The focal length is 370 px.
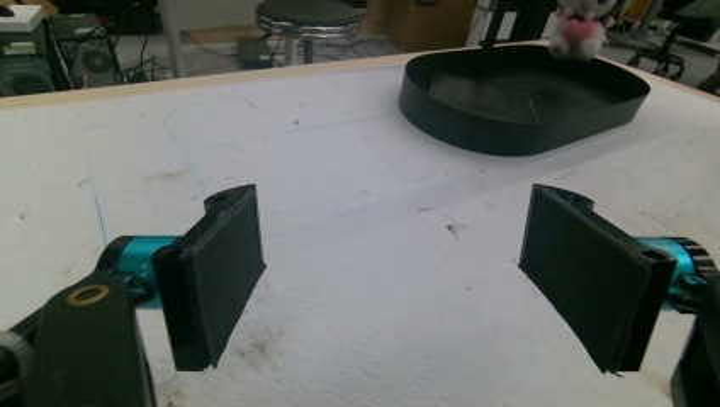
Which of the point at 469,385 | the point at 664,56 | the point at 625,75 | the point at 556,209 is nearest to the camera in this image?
the point at 556,209

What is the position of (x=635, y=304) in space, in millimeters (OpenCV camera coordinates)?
(50, 18, 66)

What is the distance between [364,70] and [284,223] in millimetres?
262

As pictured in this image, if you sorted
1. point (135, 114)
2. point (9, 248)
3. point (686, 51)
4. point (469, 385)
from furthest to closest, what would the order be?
point (686, 51) → point (135, 114) → point (9, 248) → point (469, 385)

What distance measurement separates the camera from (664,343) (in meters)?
0.17

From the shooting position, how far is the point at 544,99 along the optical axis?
406 mm

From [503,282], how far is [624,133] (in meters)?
0.27

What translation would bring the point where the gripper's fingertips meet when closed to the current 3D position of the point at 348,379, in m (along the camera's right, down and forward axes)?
(-0.014, 0.062, 0.033)

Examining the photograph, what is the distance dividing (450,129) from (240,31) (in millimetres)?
2309

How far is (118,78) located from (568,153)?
1520 mm

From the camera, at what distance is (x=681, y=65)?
108.72 inches

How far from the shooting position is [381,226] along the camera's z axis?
0.713 feet

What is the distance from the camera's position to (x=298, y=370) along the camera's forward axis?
0.15 metres

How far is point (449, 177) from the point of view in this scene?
0.869 feet

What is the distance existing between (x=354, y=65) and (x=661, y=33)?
412.4 centimetres

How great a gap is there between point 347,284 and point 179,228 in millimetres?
96

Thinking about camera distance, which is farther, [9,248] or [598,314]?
[9,248]

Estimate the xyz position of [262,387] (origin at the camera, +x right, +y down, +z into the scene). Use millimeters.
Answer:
(-37, 70, 140)

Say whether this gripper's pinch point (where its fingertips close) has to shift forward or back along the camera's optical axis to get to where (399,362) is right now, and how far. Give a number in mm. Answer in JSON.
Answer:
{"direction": "forward", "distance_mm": 40}

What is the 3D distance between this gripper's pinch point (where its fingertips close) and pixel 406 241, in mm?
98

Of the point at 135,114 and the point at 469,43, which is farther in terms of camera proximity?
the point at 469,43

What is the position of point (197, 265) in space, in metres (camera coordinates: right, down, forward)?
(-0.030, 0.012, 0.069)

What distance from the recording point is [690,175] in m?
0.31

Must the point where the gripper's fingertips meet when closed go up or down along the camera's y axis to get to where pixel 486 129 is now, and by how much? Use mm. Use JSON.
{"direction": "up", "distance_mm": 64}

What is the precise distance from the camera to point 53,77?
1.11 meters

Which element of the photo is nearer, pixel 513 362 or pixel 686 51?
pixel 513 362

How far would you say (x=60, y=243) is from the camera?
0.595 ft
